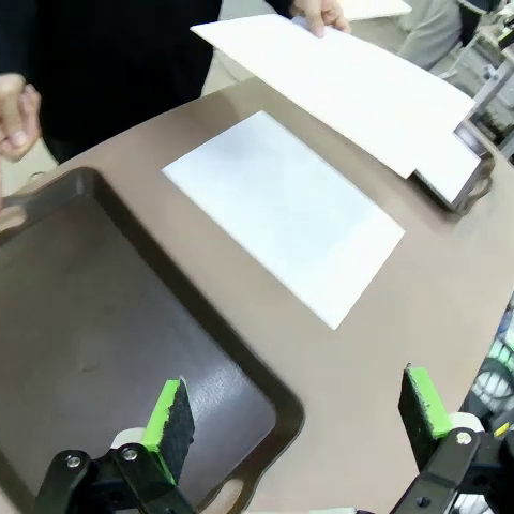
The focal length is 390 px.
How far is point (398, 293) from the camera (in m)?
0.519
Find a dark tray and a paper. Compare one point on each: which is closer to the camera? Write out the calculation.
Dark tray: pixel (64, 326), depth ≈ 35.7 cm
Paper: pixel (292, 211), depth ≈ 52.4 cm
Depths: 35.7 < 52.4
Answer: dark tray
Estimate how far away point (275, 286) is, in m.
0.464
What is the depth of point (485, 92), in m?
1.722
